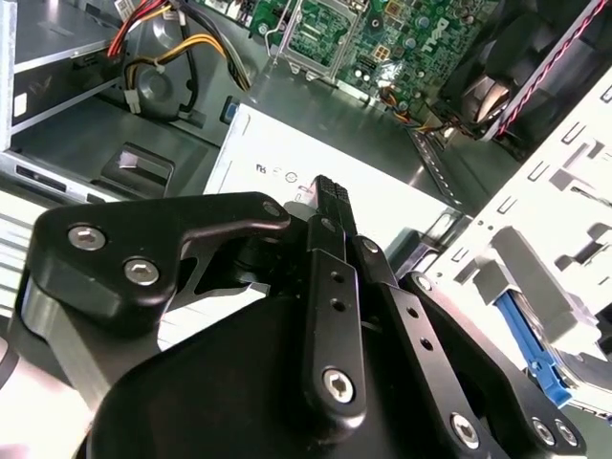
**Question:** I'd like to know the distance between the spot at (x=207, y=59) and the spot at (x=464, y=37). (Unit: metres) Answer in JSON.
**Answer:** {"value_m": 0.208}

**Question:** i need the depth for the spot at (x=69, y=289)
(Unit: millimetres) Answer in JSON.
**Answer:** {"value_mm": 66}

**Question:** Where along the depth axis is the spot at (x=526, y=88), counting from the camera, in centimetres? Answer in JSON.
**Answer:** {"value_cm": 17.4}

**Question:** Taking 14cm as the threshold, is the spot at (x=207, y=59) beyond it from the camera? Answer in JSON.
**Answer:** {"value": true}

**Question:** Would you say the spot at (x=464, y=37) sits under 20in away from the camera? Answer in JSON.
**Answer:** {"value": true}

